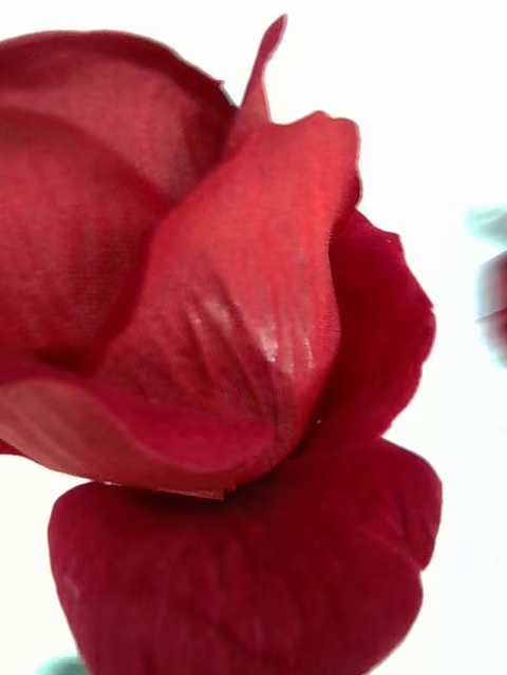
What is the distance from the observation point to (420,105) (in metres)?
0.227

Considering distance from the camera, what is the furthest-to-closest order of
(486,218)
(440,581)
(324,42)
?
(440,581) → (486,218) → (324,42)

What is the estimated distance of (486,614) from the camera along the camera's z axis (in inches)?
16.16

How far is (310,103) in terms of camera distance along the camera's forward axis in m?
0.206

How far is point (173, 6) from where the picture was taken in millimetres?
175

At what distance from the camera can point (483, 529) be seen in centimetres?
35.5

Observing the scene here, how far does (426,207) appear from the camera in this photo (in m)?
0.245

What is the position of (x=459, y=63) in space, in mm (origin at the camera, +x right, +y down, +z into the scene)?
(117, -152, 227)

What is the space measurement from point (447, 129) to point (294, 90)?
0.323ft

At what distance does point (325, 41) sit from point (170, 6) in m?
0.076

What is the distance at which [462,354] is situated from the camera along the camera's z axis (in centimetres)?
28.9

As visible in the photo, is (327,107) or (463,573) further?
(463,573)

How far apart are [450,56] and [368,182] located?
8.1 cm

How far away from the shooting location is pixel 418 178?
240 millimetres

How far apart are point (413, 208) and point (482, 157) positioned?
54 millimetres

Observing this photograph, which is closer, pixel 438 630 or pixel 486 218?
pixel 486 218

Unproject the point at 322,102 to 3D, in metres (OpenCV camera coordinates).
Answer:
(0.038, -0.119, 0.208)

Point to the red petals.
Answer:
(231, 402)
